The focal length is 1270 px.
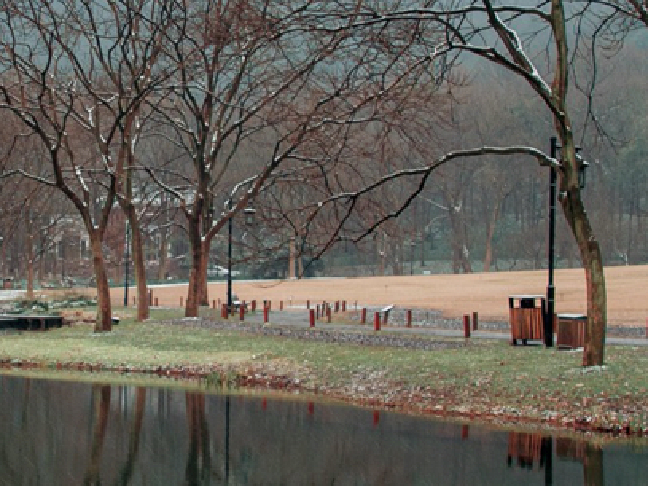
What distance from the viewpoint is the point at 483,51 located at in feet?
73.5

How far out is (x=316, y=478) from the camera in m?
16.4

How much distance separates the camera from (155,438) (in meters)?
19.7

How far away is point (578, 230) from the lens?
2555 centimetres

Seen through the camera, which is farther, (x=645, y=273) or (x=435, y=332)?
(x=645, y=273)

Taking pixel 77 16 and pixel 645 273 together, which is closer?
pixel 77 16

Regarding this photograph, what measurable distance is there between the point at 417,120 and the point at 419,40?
57.5ft

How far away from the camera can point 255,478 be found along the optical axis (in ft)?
53.5

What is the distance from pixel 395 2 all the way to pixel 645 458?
10900 mm

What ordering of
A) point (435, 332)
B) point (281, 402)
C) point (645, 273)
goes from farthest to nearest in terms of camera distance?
point (645, 273), point (435, 332), point (281, 402)

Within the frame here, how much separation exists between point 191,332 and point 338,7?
1445cm

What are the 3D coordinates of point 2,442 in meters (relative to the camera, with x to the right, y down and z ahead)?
(-4.86, 3.02, 18.72)

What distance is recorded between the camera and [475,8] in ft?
77.1

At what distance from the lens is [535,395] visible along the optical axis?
23.1 m

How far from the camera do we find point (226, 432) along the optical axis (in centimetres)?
2066

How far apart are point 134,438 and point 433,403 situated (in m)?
6.55

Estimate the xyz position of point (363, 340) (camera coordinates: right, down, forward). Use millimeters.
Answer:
(965, 2492, 32936)

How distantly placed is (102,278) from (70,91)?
6.49 meters

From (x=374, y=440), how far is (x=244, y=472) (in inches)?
140

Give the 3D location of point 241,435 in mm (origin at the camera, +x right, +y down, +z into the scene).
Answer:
(-1341, 3094, 20334)

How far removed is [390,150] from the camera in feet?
97.1

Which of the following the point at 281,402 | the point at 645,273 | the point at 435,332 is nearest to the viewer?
the point at 281,402
